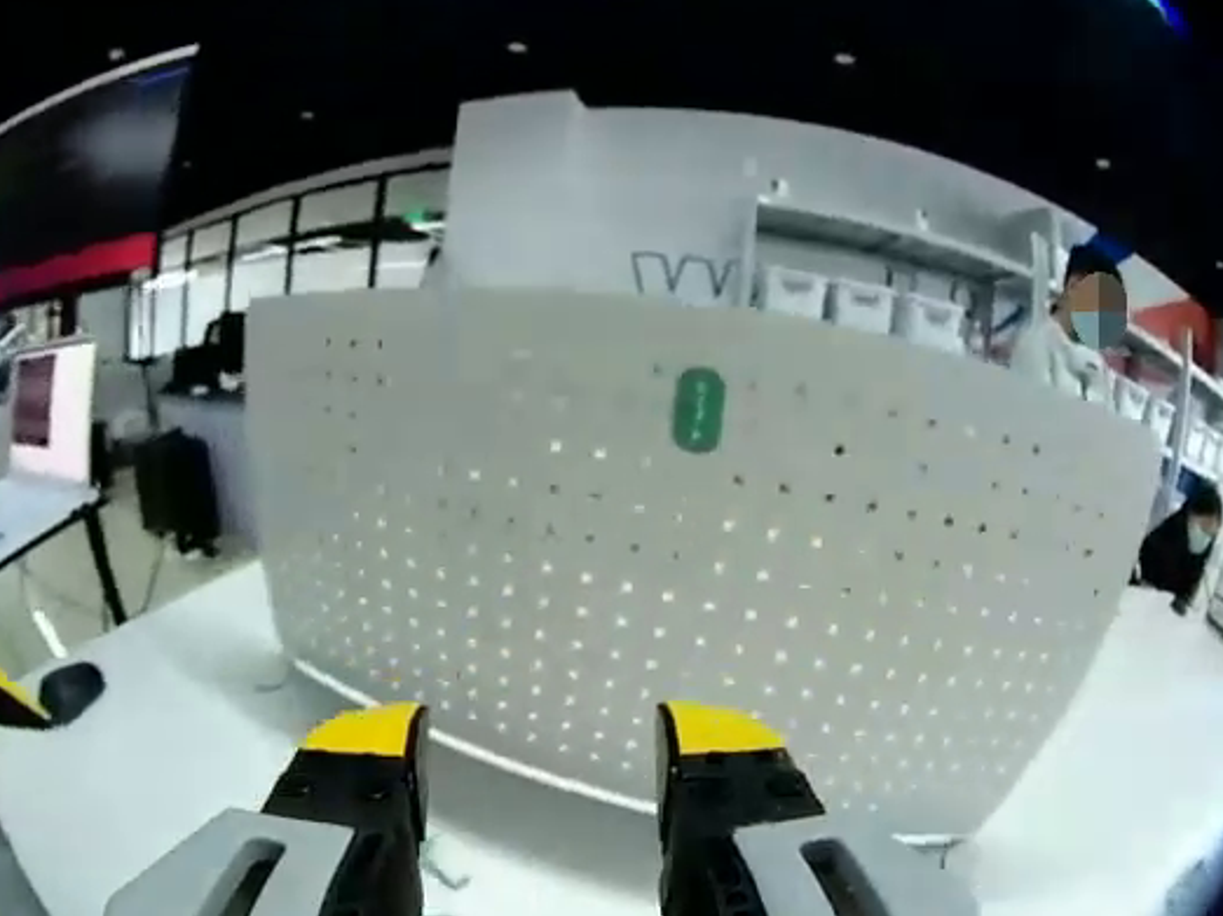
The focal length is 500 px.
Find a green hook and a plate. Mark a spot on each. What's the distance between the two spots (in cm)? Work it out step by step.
Green hook: at (699, 411), depth ≈ 24.8 cm
Plate: at (720, 598), depth ≈ 26.8 cm
Gap across the image ≈ 10.7 cm
Depth gap = 26.8 - 24.8 = 2.0 cm
Straight-line distance = sqrt(gap across the image^2 + depth gap^2) = sqrt(10.7^2 + 2.0^2) = 10.9 cm
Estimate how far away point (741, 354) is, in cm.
23.3
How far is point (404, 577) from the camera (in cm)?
35.7
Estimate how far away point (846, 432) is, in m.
0.220
